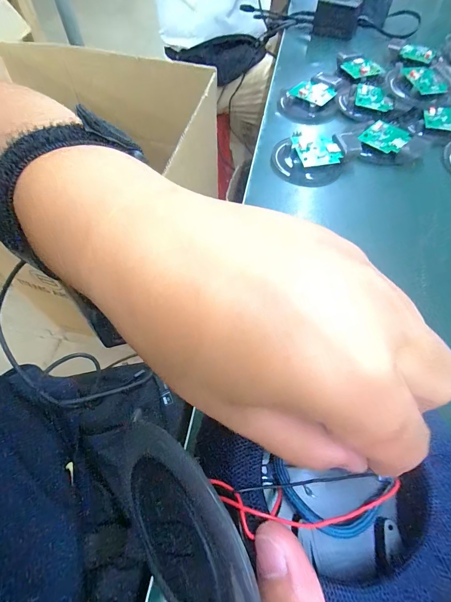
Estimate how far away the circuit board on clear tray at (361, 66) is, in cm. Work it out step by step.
Edge pixels: (341, 59), (382, 74)
Physical size ≈ 7.4 cm
Size in the image = √((382 - 341)² + (74 - 59)²) = 44 px
Focal length ≈ 300 px
Distance from the camera = focal length × physical size / size in the image = 300 × 7.4 / 44 = 50.5 cm
